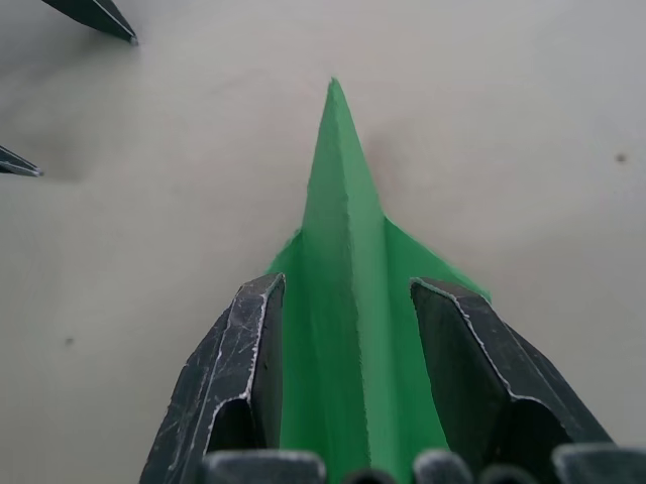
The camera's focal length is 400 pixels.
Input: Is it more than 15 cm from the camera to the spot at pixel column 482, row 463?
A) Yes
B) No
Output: B
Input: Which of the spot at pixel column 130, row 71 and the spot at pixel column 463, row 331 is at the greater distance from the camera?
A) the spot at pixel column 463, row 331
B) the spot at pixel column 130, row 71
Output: B
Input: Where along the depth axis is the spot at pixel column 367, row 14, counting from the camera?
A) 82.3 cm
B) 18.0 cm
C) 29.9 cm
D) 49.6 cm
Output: B
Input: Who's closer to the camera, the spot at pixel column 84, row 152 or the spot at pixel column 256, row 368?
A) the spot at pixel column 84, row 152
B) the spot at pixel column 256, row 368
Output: B
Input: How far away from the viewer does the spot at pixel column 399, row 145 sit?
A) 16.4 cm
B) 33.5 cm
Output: A
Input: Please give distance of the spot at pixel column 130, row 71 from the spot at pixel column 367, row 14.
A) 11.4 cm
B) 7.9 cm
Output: A
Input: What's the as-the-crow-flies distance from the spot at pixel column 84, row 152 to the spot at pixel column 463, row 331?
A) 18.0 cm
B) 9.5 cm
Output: A
